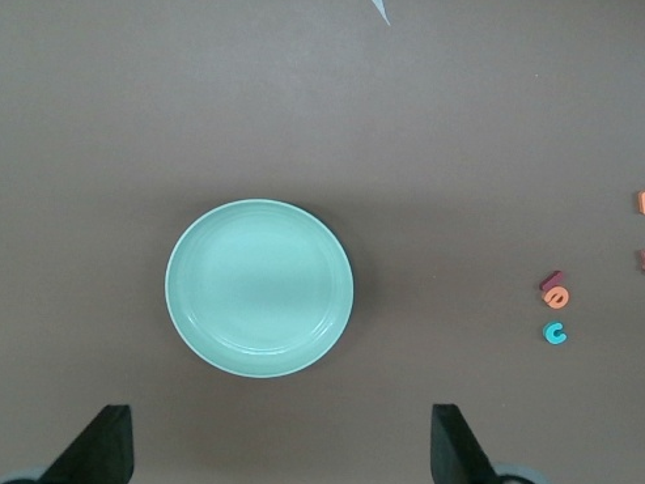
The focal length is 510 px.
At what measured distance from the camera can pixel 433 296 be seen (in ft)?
1.858

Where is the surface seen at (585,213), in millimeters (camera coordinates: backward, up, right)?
(-549, 31, 285)

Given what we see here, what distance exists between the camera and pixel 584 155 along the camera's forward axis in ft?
1.753

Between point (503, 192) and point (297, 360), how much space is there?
0.286 metres

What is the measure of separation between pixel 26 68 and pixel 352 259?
1.273 feet

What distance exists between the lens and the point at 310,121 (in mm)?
518

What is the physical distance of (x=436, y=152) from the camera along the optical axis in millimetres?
530

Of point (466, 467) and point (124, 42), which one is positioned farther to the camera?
point (124, 42)

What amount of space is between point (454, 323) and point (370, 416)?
14.7cm

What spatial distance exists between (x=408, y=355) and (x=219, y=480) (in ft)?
0.898

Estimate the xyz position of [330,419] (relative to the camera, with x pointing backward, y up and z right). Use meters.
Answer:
(-0.597, -0.206, 0.009)

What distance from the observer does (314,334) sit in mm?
560

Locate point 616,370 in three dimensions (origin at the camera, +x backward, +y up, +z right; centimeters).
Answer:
(-59.3, -14.9, 34.1)

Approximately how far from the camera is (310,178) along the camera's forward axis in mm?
532

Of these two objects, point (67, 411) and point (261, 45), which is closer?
point (261, 45)

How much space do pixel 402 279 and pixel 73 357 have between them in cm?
38.0

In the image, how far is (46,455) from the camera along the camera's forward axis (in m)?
0.598

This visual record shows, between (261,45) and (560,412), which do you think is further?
(560,412)

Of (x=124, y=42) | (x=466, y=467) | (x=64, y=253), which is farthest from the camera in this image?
(x=64, y=253)

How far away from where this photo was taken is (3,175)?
0.522 m

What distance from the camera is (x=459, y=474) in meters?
0.121

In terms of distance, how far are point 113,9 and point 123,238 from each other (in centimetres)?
23.2

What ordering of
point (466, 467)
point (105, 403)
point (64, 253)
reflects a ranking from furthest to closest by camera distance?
point (105, 403) > point (64, 253) > point (466, 467)
